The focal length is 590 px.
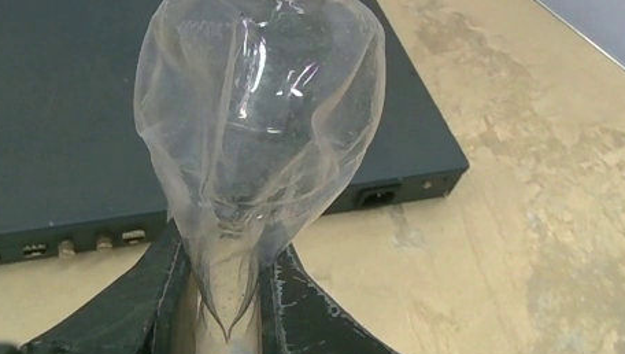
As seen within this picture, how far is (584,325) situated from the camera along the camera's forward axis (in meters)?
0.455

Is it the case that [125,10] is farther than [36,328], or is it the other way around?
[125,10]

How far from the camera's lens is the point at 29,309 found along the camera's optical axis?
368mm

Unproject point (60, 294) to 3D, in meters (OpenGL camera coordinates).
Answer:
(-0.164, -0.076, -0.378)

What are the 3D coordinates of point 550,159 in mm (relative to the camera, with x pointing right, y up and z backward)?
(210, 16, -545)

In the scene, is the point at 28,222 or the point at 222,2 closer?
the point at 222,2

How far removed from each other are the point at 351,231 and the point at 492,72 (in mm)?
254

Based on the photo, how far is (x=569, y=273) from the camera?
0.478m

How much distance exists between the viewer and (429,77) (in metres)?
0.575

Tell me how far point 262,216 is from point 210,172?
1.3cm

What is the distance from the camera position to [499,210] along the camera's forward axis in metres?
0.499

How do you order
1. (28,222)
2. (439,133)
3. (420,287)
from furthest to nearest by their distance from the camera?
(439,133) → (420,287) → (28,222)

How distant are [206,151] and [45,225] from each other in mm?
287

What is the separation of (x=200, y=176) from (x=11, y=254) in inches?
12.31

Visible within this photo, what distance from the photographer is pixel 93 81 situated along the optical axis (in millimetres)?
427

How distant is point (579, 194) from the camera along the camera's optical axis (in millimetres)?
529

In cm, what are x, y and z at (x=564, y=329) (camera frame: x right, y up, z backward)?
(17.9, -10.9, -44.9)

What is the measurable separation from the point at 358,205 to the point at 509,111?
20.6 cm

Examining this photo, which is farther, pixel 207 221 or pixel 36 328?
pixel 36 328

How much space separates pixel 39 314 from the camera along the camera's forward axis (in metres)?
0.367

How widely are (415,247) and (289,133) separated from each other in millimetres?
364

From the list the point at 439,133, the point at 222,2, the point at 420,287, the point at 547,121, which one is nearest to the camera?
the point at 222,2

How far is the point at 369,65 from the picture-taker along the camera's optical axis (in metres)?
0.121
